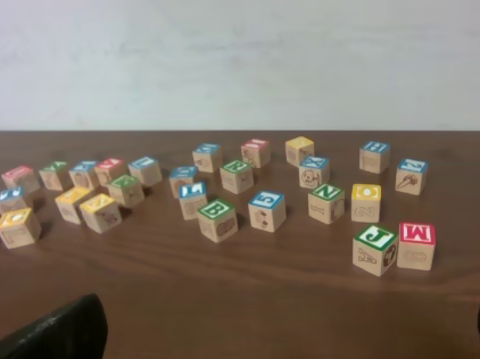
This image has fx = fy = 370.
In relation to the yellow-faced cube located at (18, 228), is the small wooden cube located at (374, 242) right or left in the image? right
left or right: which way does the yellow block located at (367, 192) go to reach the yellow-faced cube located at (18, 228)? left
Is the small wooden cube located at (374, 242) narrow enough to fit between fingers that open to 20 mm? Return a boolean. false
